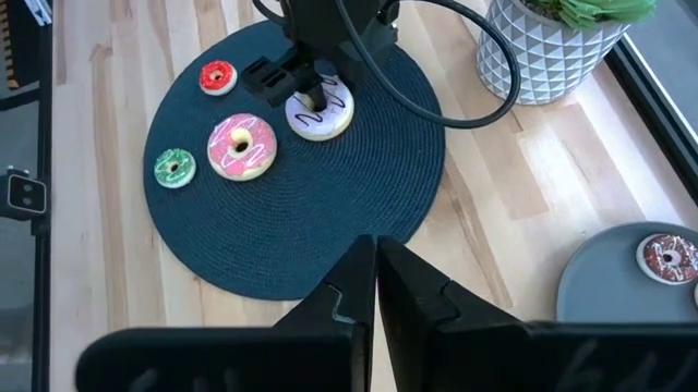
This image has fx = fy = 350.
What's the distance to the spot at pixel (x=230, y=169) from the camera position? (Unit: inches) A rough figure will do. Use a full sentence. The spot at pixel (x=230, y=169) is at a depth of 16 inches.
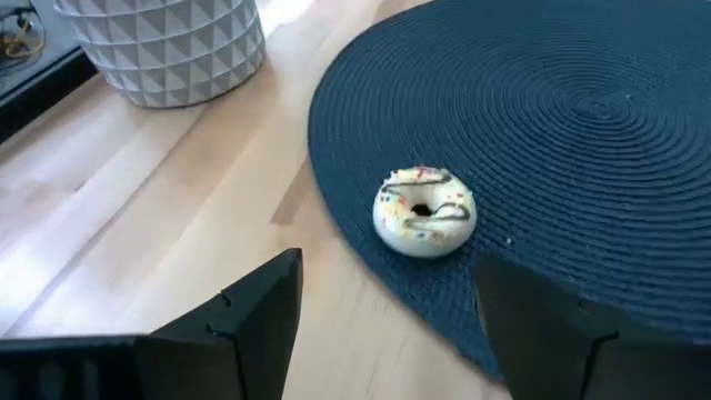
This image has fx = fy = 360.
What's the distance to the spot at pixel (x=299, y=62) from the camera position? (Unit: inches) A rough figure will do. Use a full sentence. The spot at pixel (x=299, y=62) is at a depth of 12 inches.
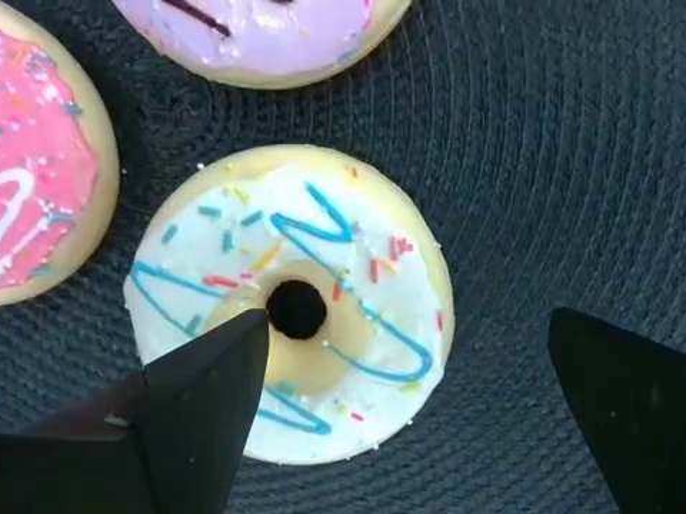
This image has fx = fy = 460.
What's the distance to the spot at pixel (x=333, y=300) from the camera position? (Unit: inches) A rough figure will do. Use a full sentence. The spot at pixel (x=333, y=300) is at a depth of 4 inches.
